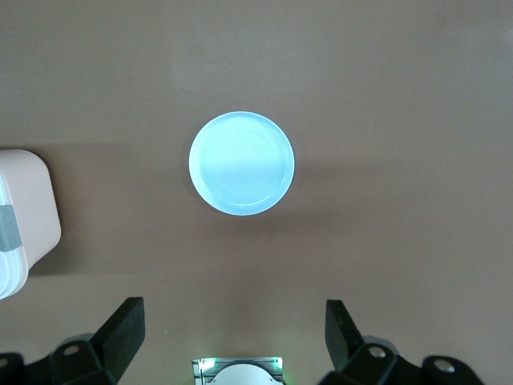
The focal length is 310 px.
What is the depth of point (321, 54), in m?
0.513
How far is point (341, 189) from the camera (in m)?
0.575
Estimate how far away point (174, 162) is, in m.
0.562
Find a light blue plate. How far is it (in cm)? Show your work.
Location: (241, 156)
Edge pixels: (189, 163), (293, 163)
Size in pixels = 293 - 189 = 104 px
Actual size ≈ 18.4 cm
Distance from the camera = focal length * actual size / size in pixels = 310 * 18.4 / 104 = 54.8 cm
